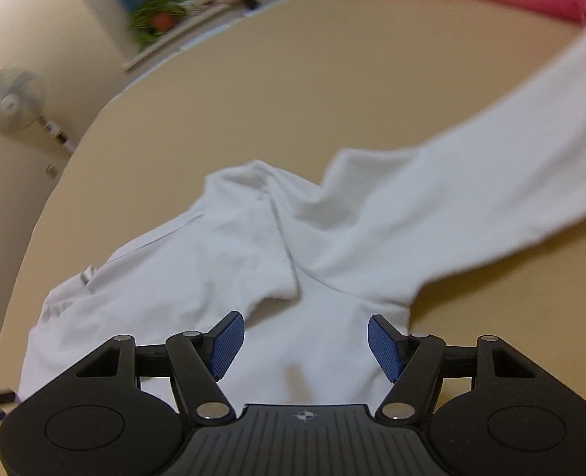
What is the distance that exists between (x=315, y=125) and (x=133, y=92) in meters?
0.91

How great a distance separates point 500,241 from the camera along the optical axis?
158 millimetres

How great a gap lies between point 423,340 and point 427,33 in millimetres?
490

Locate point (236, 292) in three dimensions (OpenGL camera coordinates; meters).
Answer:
(-0.039, -0.038, -0.216)

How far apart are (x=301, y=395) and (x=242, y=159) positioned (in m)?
0.26

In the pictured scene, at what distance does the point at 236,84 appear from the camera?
50.2 centimetres

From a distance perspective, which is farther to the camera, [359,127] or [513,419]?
[359,127]

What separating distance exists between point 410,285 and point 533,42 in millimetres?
439

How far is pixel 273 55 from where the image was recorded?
532mm

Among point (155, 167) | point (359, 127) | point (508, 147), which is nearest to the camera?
point (508, 147)

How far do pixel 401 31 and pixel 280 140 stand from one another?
313 millimetres

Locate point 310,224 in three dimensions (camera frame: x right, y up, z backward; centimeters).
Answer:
(1.2, 0.9, -22.4)

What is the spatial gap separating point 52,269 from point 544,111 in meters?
0.64

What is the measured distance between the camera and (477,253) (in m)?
0.16

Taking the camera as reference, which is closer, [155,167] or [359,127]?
[359,127]

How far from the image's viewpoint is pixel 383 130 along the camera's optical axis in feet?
0.91

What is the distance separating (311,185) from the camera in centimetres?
24.4

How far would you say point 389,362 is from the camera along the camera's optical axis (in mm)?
99

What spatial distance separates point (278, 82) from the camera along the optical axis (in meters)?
0.44

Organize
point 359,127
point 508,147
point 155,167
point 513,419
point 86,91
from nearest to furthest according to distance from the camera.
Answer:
1. point 513,419
2. point 508,147
3. point 359,127
4. point 155,167
5. point 86,91

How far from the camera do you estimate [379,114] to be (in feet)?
0.97

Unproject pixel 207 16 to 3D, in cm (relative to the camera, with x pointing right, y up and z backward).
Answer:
(-48.5, 122.4, -139.9)

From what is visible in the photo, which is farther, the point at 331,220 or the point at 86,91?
the point at 86,91
